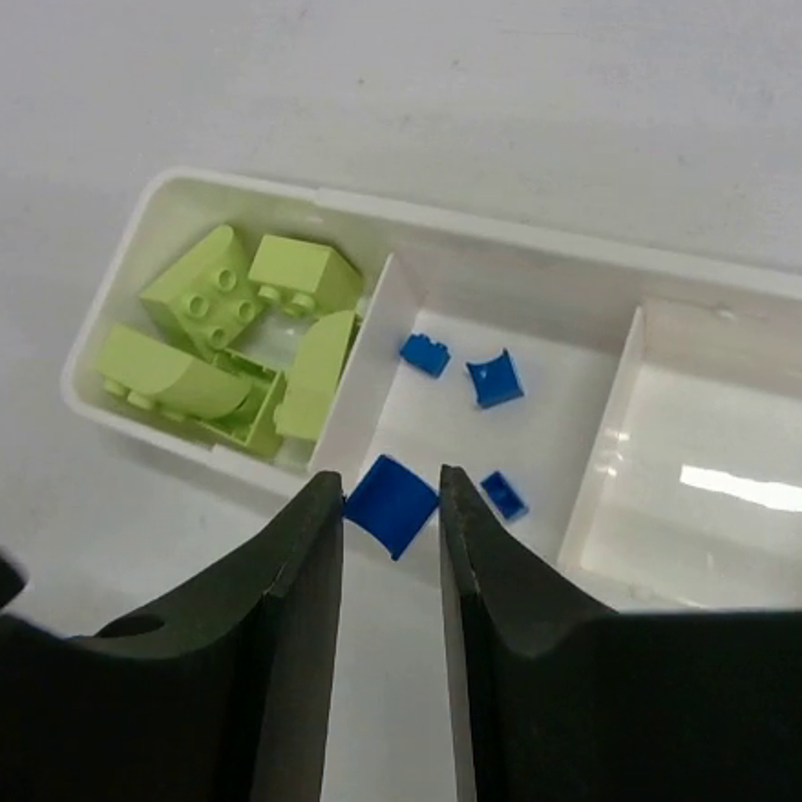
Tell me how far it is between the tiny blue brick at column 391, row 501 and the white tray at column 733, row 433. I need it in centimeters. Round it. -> 13 cm
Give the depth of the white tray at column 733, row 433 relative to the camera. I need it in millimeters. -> 234 mm
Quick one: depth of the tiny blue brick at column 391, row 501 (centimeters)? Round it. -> 16 cm
